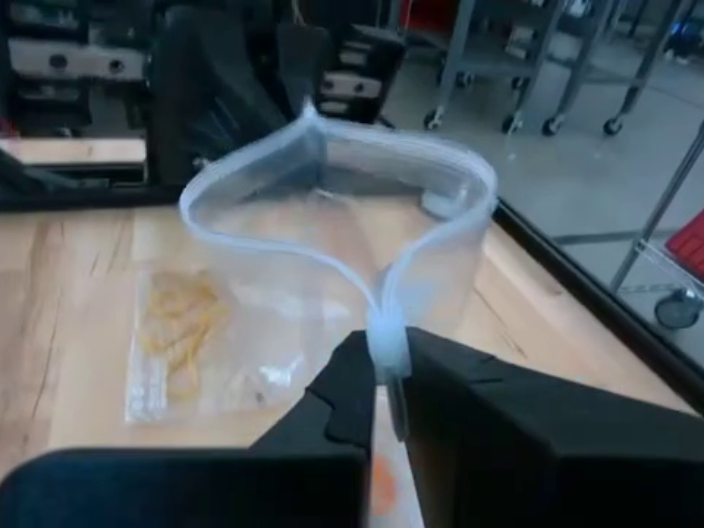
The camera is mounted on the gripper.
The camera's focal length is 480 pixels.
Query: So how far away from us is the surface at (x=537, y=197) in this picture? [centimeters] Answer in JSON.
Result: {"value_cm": 240.0}
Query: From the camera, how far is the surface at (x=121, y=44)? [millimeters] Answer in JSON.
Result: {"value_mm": 181}
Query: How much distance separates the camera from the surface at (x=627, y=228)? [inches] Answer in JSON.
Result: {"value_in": 88.8}
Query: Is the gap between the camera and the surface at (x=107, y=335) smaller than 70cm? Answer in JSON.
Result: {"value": true}
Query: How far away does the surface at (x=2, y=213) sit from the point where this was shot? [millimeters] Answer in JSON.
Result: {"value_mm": 448}
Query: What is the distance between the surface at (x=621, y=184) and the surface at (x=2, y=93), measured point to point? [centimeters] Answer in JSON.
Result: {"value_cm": 302.2}
